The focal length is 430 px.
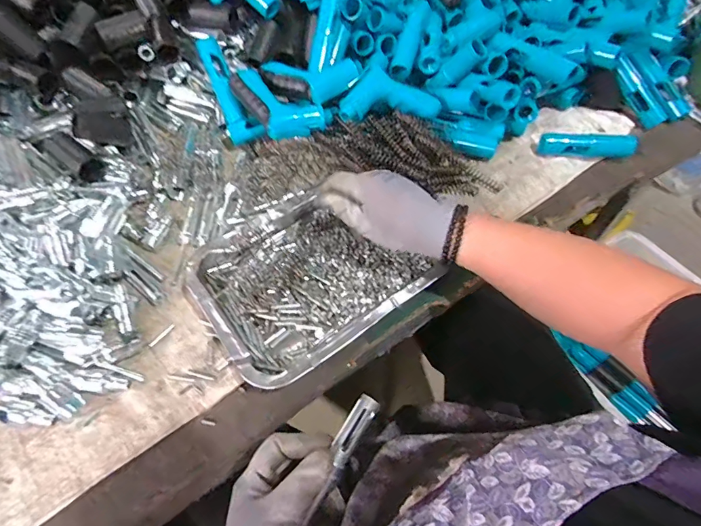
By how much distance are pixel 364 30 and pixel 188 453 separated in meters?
0.583

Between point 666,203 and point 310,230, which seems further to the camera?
point 666,203

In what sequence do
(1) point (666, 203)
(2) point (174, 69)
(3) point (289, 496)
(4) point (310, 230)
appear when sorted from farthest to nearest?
(1) point (666, 203)
(2) point (174, 69)
(4) point (310, 230)
(3) point (289, 496)

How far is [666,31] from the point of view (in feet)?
2.016

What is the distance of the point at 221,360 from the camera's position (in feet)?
1.403

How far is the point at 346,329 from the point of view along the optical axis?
0.426m

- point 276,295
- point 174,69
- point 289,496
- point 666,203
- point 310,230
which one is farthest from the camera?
point 666,203

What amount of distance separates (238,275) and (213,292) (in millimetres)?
33

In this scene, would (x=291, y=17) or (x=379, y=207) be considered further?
(x=291, y=17)

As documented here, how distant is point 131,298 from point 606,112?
0.694 metres

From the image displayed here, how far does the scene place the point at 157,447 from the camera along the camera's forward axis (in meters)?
0.381

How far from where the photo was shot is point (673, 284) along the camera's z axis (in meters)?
0.368

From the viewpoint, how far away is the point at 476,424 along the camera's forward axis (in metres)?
0.528

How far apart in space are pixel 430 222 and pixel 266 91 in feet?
0.977

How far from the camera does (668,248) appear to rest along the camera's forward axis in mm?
1283

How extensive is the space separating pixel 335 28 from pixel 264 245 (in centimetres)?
33.2

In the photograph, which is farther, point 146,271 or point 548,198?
point 548,198

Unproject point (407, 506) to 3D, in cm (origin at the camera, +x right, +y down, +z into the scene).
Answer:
(4.5, 19.3, 33.8)

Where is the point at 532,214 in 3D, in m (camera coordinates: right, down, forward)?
(0.235, -0.063, 0.550)

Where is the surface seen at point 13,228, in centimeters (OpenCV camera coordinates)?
(-36.0, -3.7, 45.5)

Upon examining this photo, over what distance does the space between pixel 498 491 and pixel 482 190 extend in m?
0.377

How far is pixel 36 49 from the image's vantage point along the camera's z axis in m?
0.540

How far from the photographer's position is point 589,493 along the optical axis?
0.811ft
